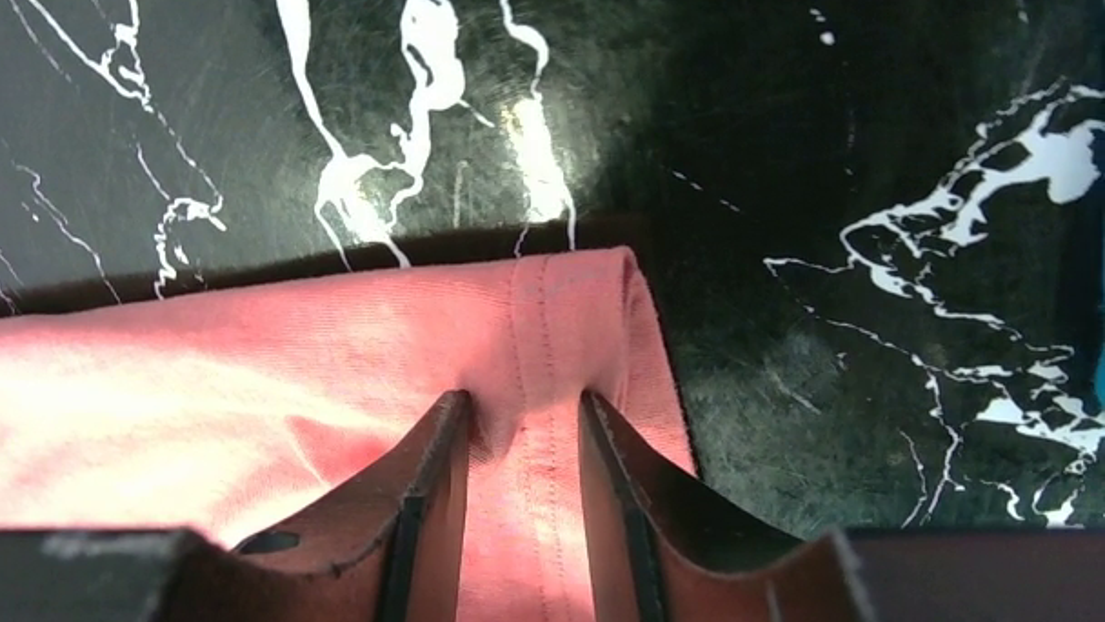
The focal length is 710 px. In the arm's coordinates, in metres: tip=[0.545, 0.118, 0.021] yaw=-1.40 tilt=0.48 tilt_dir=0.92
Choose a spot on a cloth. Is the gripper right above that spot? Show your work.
Cloth: at (209, 411)
Where the gripper would land: (522, 407)
Gap right in the image ≈ -0.085 m
Gap up in the image ≈ -0.021 m
Image right, in the arm's axes = (cos(yaw), sin(yaw)) = (cos(-1.40), sin(-1.40)) = (0.170, -0.985)
Image up, in the arm's axes = (-sin(yaw), cos(yaw)) = (0.985, 0.170)
Move = gap right × image right + gap up × image up = -0.085 × (0.170, -0.985) + (-0.021) × (0.985, 0.170) = (-0.035, 0.080) m
Goal = tip + move = (0.545, 0.118) + (-0.035, 0.080) = (0.510, 0.198) m
Distance to move = √((-0.035)² + 0.080²) = 0.087 m
Lined up (within 0.02 m)? 0.087 ≥ 0.02, so no
